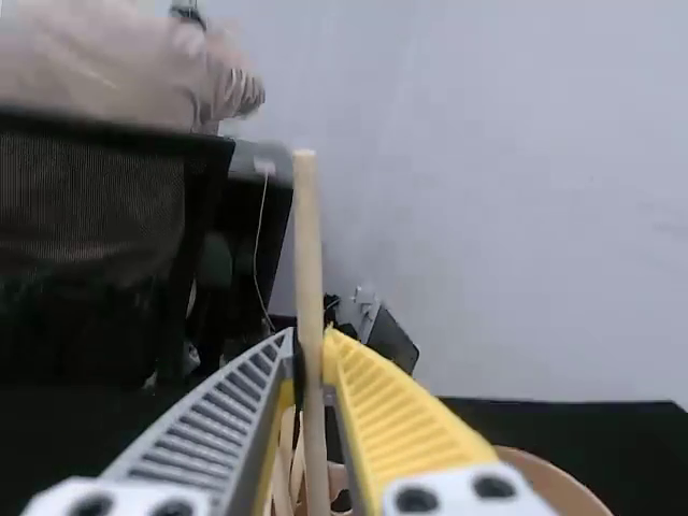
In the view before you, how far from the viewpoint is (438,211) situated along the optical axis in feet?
4.317

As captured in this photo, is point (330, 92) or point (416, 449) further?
point (330, 92)

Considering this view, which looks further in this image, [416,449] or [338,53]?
[338,53]

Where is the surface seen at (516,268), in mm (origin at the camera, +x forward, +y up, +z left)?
(1033, -34, -388)

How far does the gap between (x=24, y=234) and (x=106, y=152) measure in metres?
0.154

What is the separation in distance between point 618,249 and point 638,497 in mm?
435

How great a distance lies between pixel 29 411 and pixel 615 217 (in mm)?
858

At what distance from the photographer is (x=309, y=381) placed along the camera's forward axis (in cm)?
13.1

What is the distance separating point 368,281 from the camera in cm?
169.9

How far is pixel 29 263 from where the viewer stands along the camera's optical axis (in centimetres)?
65.0

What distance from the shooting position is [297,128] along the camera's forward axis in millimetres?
1668

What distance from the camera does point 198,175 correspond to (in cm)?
67.3

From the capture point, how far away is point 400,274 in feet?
4.931

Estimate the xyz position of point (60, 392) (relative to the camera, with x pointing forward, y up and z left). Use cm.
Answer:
(43.8, -12.6, 24.3)

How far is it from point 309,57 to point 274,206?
50.4 centimetres

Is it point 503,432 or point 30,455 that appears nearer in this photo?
point 30,455

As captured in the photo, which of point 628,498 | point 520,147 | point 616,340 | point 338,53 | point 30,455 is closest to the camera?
point 30,455

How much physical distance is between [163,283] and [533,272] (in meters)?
0.706

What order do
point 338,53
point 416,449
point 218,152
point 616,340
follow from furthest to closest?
1. point 338,53
2. point 616,340
3. point 218,152
4. point 416,449

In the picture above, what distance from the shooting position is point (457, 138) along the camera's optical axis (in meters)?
1.249

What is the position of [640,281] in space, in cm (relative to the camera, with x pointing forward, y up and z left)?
(77.6, -4.6, -48.7)

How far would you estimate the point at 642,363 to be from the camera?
0.769 metres

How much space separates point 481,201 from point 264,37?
34.34 inches
